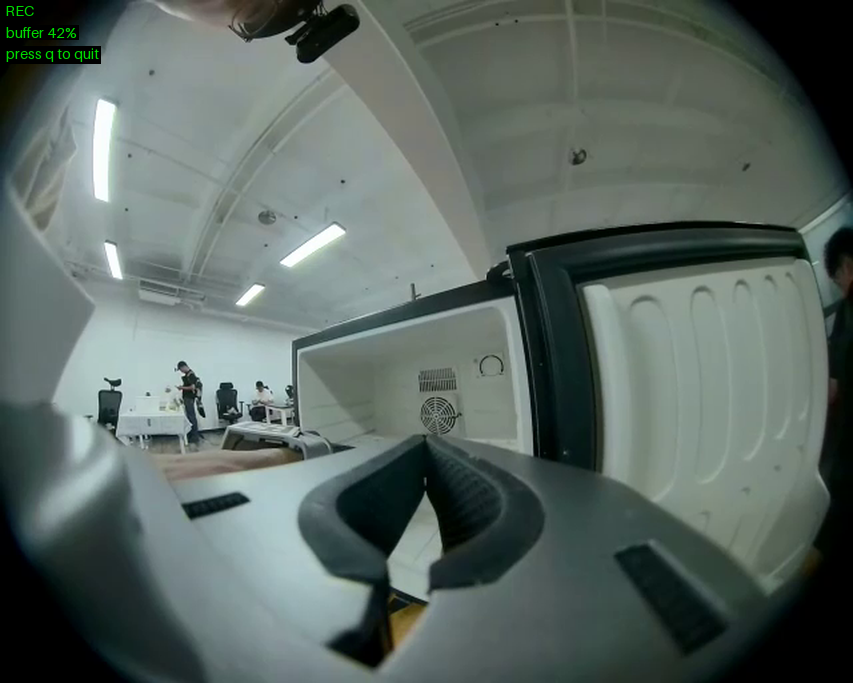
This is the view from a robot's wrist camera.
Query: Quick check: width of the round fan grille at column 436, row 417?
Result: 0.077 m
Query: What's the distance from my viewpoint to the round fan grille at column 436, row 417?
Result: 0.400 m
